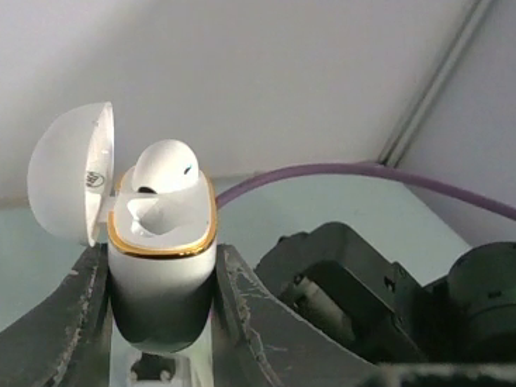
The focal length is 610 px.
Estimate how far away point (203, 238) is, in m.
0.120
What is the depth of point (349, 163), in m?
1.026
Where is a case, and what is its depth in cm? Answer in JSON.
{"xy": [162, 310], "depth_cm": 11.9}
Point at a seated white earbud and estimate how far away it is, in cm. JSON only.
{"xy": [165, 183], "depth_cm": 13.5}
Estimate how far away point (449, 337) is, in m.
0.297
